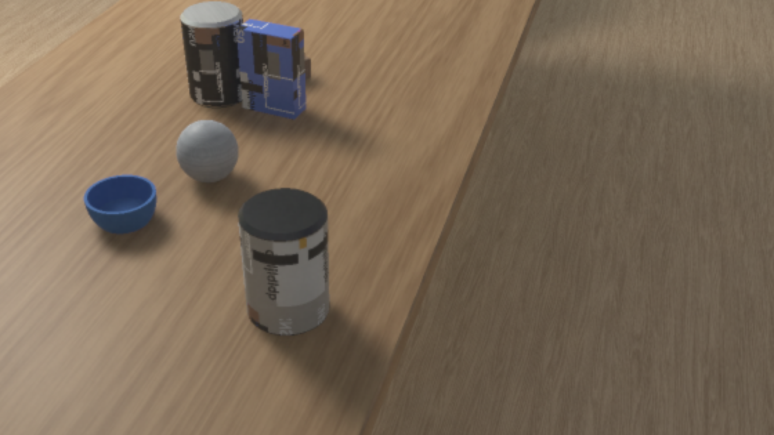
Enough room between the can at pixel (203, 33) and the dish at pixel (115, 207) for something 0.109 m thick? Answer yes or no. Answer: yes
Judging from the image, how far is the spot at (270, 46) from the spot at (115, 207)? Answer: 0.271 m
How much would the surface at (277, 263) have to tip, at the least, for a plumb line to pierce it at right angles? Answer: 90 degrees
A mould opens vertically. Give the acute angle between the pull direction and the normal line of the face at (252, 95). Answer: 90 degrees
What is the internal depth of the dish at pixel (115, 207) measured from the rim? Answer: 0.023 m
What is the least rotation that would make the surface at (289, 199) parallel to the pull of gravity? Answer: 90 degrees
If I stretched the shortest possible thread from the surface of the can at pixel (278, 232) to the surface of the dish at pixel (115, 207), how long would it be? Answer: 0.155 m
